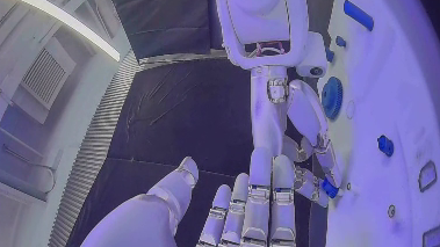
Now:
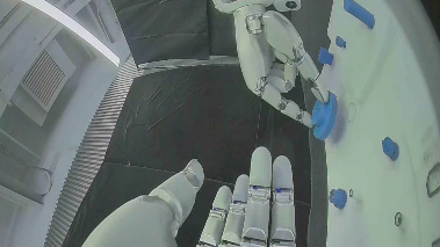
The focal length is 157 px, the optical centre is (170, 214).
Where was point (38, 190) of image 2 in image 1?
[42, 188]
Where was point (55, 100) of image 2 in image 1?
[56, 97]
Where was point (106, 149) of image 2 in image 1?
[109, 144]
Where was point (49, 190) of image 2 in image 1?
[52, 188]
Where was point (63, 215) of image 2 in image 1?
[67, 211]
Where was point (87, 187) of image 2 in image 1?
[91, 183]
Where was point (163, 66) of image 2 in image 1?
[164, 61]
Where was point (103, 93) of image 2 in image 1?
[105, 88]
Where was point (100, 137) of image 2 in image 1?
[102, 133]
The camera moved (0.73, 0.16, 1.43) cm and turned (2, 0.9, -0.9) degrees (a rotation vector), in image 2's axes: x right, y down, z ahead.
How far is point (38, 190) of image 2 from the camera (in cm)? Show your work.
Match in image 1: (42, 188)
Lens distortion: too large to triangulate
Depth by eye ≈ 124.9 cm
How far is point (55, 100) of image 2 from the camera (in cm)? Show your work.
Match in image 1: (56, 97)
Lens distortion: too large to triangulate
Depth by eye ≈ 135.2 cm
